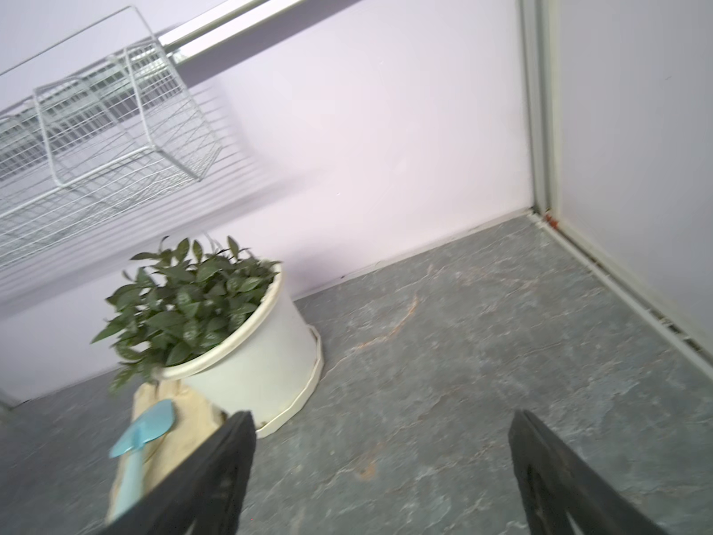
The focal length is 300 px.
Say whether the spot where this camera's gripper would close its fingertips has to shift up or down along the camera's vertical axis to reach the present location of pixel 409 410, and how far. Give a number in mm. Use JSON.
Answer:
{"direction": "down", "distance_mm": 95}

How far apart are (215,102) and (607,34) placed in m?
0.47

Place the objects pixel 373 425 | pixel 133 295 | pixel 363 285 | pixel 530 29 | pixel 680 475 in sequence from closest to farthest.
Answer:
pixel 680 475, pixel 133 295, pixel 373 425, pixel 530 29, pixel 363 285

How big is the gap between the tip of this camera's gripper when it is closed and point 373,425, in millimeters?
258

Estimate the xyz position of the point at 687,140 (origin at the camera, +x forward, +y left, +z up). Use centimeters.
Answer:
(23.8, -29.2, 10.4)

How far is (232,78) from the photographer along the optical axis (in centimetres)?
40.6

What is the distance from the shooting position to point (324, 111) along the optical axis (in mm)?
425

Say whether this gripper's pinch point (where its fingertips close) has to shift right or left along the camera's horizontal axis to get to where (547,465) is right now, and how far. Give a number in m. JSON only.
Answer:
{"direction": "right", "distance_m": 0.043}

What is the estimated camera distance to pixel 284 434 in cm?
36.4

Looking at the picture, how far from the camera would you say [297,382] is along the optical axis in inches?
14.27

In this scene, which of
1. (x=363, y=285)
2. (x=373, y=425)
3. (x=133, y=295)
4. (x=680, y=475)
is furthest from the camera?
(x=363, y=285)

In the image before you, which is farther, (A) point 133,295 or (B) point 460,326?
(B) point 460,326

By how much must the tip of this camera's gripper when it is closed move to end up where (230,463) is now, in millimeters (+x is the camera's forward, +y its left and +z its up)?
(-7, 44, -3)

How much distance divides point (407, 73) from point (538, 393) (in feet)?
1.30

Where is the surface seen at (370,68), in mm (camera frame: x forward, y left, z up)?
(398, -20, 250)

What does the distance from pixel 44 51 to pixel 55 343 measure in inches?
19.34

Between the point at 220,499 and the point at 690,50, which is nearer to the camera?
the point at 220,499

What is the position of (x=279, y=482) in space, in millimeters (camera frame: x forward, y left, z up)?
(326, 79, -209)

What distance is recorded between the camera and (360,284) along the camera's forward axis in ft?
1.72

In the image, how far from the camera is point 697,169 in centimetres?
23.6

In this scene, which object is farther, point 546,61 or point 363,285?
point 363,285

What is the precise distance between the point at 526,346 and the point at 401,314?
0.551ft

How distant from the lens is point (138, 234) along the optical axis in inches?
20.46

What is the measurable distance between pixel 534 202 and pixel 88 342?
870mm

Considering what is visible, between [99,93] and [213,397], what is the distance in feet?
1.26

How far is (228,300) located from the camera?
0.31m

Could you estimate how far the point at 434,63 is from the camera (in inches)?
15.50
